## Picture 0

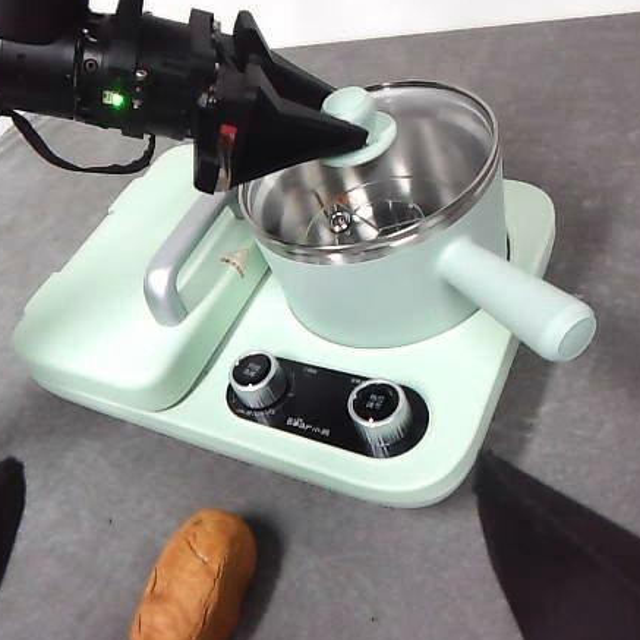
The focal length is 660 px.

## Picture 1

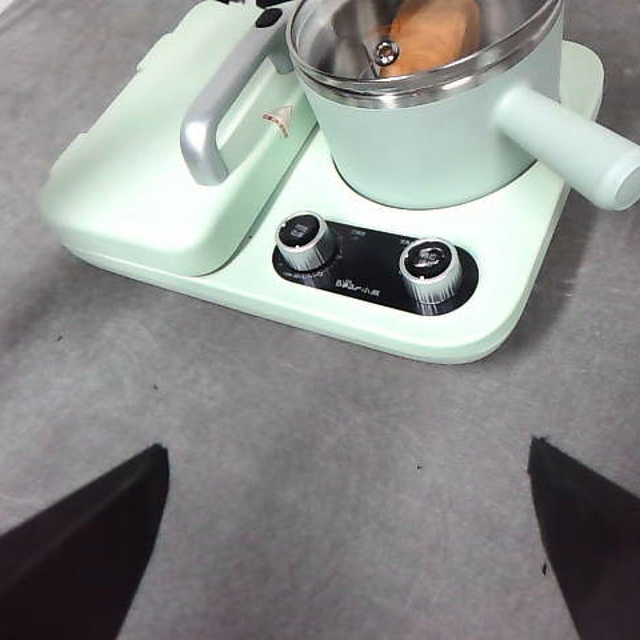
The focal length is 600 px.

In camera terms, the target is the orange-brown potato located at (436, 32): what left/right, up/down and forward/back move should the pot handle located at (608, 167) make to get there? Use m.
0.069 metres to the left / 0.091 metres up / 0.061 metres forward.
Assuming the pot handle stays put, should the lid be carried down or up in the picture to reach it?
Down.
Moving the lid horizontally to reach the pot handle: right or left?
Right.
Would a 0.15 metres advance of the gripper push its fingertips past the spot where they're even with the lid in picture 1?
No.
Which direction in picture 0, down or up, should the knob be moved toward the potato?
Down.
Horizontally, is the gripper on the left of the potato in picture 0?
No.
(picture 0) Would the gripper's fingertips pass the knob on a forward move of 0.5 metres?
Yes.
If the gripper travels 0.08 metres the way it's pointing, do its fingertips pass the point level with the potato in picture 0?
No.
